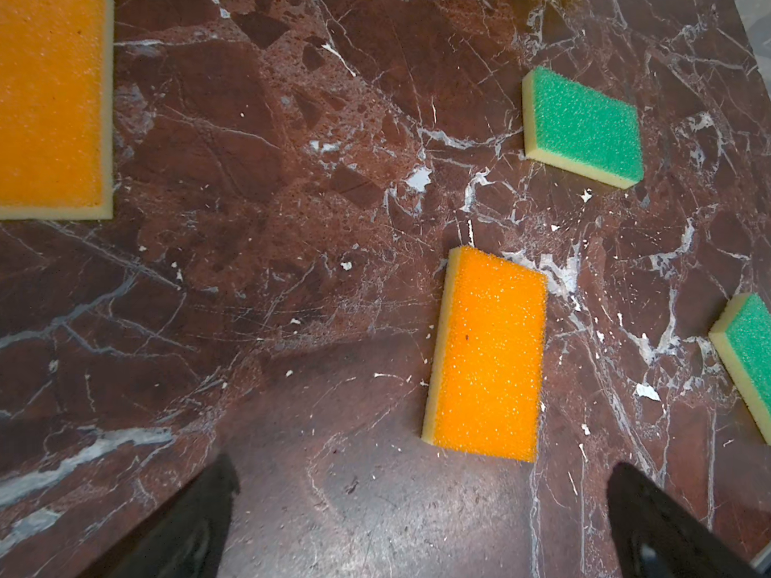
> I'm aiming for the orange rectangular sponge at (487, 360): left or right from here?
Right, as far as I can tell.
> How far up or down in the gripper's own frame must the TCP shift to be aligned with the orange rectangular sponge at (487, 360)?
It's 6.5 centimetres down.
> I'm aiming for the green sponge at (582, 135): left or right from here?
Right, as far as I can tell.
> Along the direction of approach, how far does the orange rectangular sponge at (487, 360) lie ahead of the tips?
Close to 12.2 centimetres.
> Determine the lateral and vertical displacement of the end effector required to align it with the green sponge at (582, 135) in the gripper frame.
The gripper should go 13.4 centimetres right and 3.8 centimetres up.
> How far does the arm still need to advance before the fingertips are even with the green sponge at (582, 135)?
Roughly 26.1 centimetres.
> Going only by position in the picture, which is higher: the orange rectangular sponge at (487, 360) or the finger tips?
In the picture, the orange rectangular sponge at (487, 360) appears higher than the finger tips.
